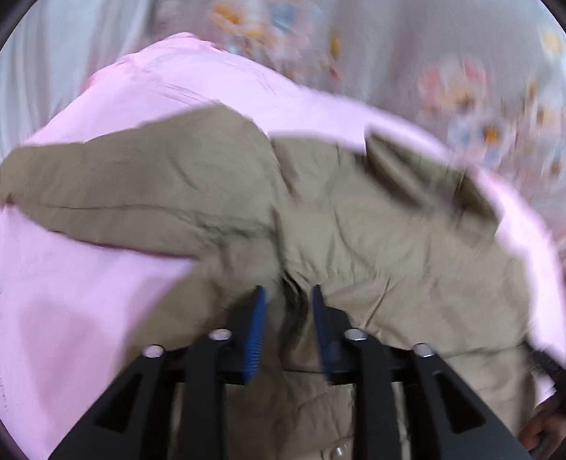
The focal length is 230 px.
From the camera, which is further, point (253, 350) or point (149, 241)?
point (149, 241)

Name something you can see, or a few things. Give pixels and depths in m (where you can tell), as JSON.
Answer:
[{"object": "tan quilted jacket", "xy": [362, 232], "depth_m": 0.188}, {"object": "pink sheet", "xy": [84, 287]}]

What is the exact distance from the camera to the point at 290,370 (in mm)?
109

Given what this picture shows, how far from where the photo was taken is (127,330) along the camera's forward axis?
0.375 ft

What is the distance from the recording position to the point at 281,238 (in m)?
0.165

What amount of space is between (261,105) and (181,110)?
13.6 centimetres

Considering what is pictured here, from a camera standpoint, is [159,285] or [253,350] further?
[159,285]

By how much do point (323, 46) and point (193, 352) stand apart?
566 mm

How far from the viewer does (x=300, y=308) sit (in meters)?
0.133

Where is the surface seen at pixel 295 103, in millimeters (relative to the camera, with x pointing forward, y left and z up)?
(395, -24, 245)

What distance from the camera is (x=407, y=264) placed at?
17.8 cm

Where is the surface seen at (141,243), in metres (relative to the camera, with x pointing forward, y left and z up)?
(0.145, 0.104, -0.010)

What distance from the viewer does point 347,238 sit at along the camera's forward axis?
0.595 feet

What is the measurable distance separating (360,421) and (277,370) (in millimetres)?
75

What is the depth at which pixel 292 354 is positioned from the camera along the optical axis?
11.4cm

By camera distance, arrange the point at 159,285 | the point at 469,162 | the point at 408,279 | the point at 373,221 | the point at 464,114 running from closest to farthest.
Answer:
the point at 159,285 < the point at 408,279 < the point at 373,221 < the point at 464,114 < the point at 469,162

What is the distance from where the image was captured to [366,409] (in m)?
0.043

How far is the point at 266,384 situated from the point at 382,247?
141mm
